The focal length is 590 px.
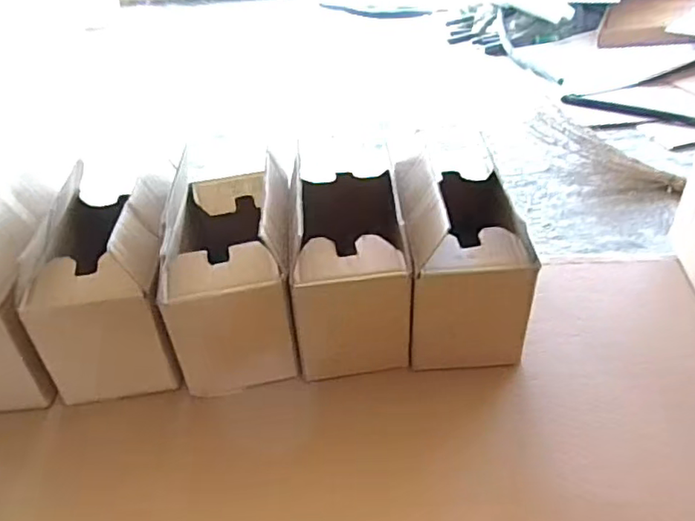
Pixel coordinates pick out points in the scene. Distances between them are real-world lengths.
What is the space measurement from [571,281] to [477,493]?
33.5 centimetres

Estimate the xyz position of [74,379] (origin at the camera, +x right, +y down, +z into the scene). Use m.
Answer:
(-0.311, 0.135, 0.674)

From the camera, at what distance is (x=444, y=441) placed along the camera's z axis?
2.281 feet

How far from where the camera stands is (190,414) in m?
0.69

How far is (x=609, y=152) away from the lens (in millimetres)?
2438

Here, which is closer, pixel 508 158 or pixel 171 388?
pixel 171 388

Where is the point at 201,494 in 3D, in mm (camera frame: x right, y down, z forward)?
(-166, 265, 669)

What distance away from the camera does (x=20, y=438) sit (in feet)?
2.14

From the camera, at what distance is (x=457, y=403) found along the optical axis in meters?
0.70

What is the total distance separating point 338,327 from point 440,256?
0.17 m

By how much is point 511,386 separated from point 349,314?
0.685ft

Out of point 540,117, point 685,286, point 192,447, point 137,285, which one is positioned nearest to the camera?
point 137,285

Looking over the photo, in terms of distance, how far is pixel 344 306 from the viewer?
72.6 cm

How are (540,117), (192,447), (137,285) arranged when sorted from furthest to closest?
(540,117) → (192,447) → (137,285)

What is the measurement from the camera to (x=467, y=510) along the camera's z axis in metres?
0.66

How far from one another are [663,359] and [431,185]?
0.37 metres

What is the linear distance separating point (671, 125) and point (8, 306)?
107.09 inches

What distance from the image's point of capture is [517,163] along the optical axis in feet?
8.33

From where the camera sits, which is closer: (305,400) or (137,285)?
(137,285)

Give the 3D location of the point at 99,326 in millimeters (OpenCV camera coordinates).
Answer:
(-265, 71, 633)

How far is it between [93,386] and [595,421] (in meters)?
0.58

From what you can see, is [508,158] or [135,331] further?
[508,158]

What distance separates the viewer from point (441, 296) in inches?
27.59
